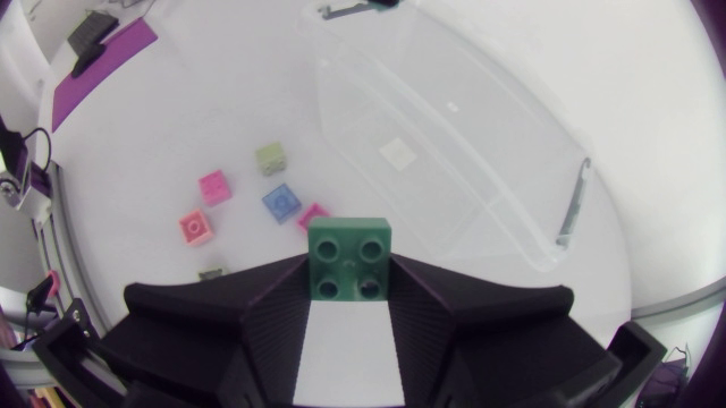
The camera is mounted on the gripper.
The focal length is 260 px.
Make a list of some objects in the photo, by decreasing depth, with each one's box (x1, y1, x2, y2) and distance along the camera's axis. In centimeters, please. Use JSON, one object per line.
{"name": "olive green toy block", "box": [255, 142, 287, 176], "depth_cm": 27.7}
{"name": "pink toy block", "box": [297, 203, 330, 232], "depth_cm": 27.4}
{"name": "blue toy block", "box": [262, 184, 302, 224], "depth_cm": 27.0}
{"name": "pink toy block", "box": [199, 170, 231, 206], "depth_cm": 26.4}
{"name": "pink toy block", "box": [179, 209, 213, 246], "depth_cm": 24.9}
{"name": "clear plastic container", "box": [303, 1, 590, 271], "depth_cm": 13.6}

